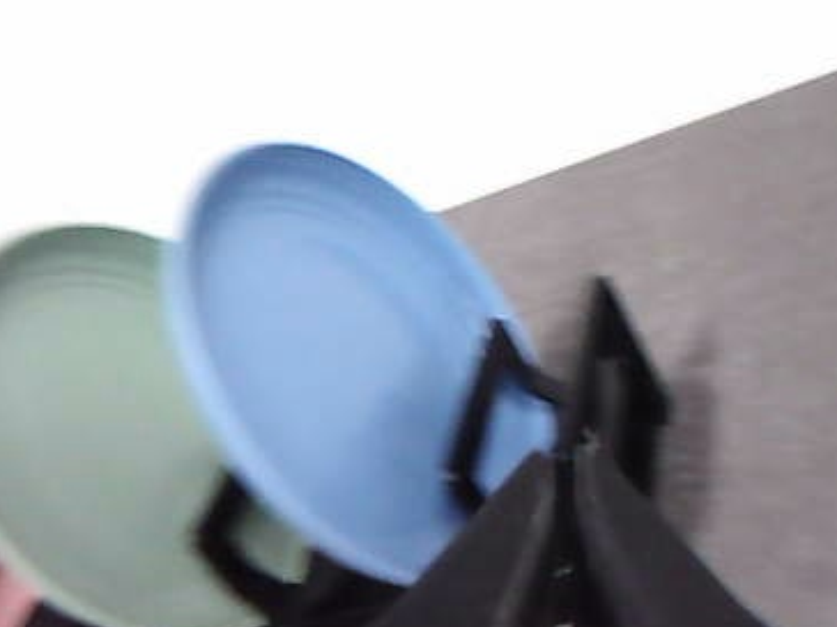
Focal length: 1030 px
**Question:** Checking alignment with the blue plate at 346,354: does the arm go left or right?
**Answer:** Left.

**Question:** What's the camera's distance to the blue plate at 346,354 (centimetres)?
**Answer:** 43.5 cm.

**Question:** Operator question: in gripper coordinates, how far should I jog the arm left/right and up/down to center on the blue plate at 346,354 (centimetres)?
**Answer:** 9.0 cm left, then 13.2 cm down.

